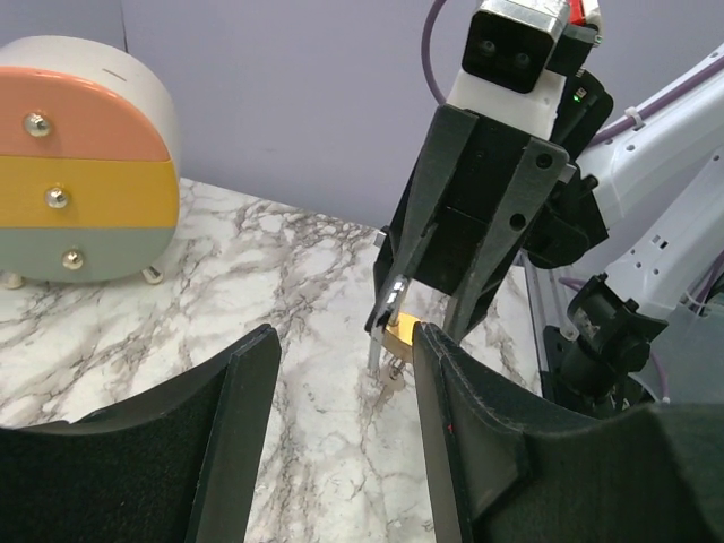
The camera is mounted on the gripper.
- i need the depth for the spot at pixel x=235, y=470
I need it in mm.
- About 99 millimetres.
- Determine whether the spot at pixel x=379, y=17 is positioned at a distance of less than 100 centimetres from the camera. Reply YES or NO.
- YES
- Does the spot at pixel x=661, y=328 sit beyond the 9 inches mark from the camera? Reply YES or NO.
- YES
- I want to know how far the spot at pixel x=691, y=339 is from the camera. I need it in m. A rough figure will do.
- The depth is 0.68 metres.
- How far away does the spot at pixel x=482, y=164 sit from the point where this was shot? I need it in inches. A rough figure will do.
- The depth is 9 inches.
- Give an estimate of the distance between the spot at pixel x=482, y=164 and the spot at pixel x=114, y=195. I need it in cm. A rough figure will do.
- Somewhere around 41 centimetres.
